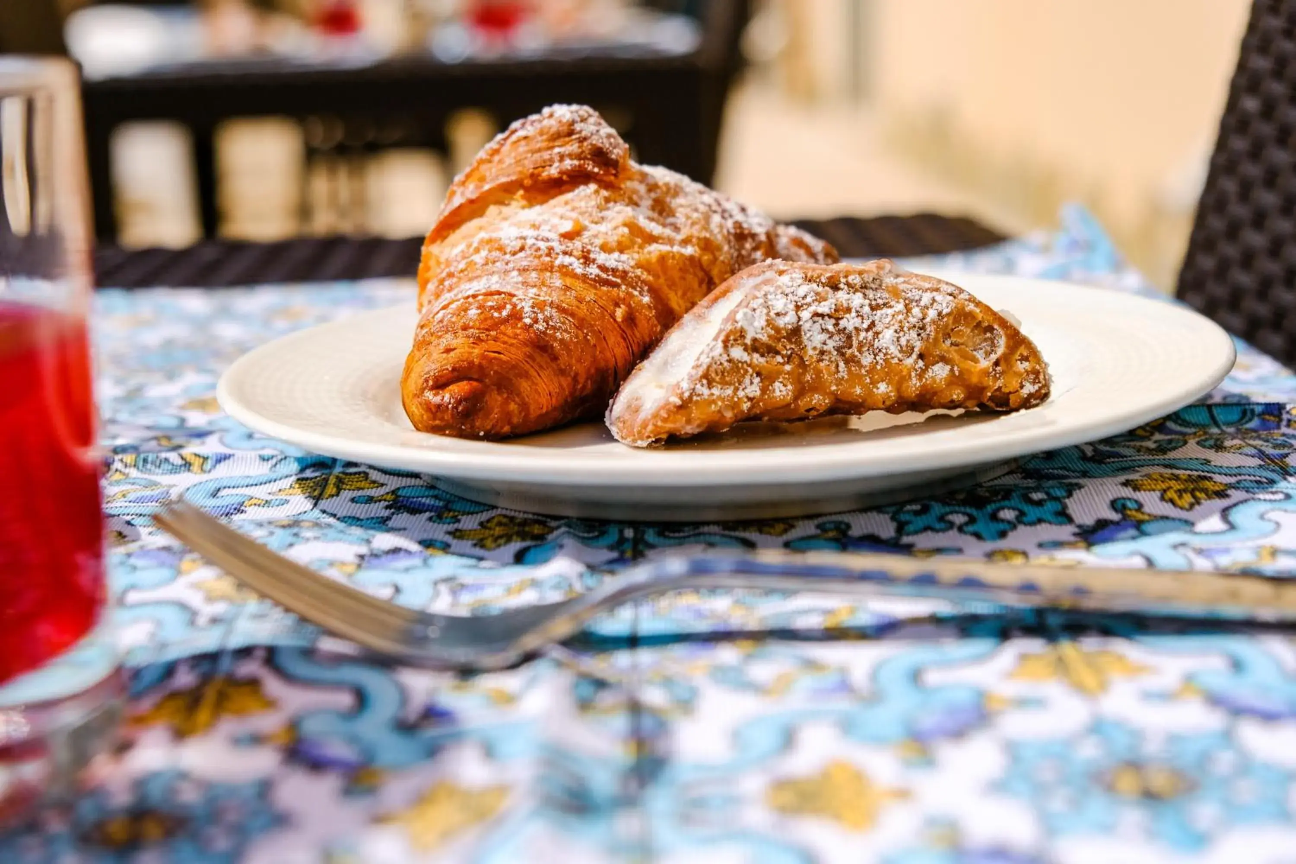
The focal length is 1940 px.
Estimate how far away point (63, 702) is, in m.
0.329
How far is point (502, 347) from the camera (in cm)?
46.9
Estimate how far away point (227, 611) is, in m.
0.382
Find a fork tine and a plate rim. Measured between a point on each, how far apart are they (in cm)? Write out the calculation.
Fork tine: at (281, 574), depth ≈ 37.8 cm
Plate rim: at (714, 470), depth ≈ 38.4 cm
Offset across the image ≈ 8.7 cm
Depth offset = 38.4 − 37.8 = 0.6 cm
Distance = √(offset across the image² + depth offset²) = √(8.7² + 0.6²) = 8.7 cm
